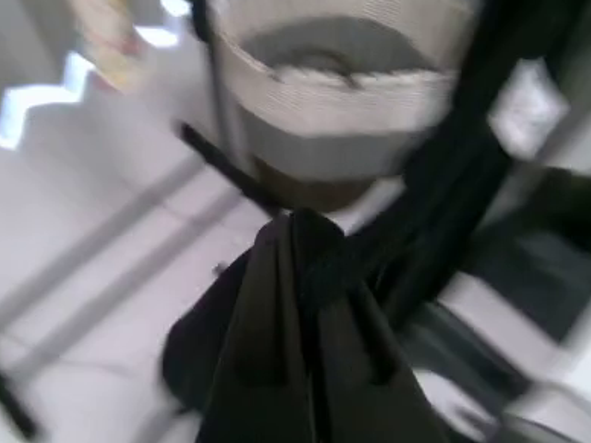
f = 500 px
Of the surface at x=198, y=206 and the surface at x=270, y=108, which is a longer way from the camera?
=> the surface at x=198, y=206
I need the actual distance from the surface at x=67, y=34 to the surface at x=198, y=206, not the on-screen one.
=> 59.9 centimeters
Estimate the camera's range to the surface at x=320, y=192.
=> 111.5 centimeters
